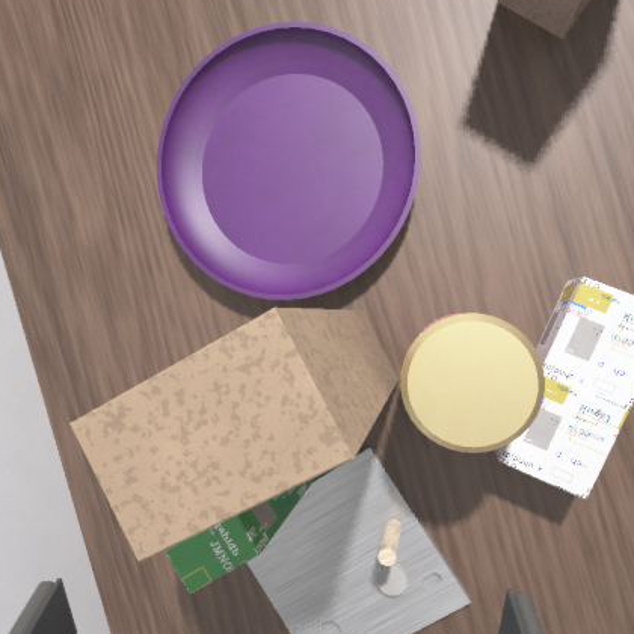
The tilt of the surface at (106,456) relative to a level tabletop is 0°.
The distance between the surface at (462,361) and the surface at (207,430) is 0.15 m.
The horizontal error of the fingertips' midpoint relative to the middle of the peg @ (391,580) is 0.14 m.
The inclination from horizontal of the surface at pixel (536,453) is 0°.
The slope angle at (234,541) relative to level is 0°.
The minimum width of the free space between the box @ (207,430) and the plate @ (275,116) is 0.02 m.
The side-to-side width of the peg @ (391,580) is 0.02 m.
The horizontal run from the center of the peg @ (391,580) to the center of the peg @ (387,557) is 0.04 m.
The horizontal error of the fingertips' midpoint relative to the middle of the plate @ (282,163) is 0.18 m.
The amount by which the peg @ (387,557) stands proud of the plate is 0.05 m.
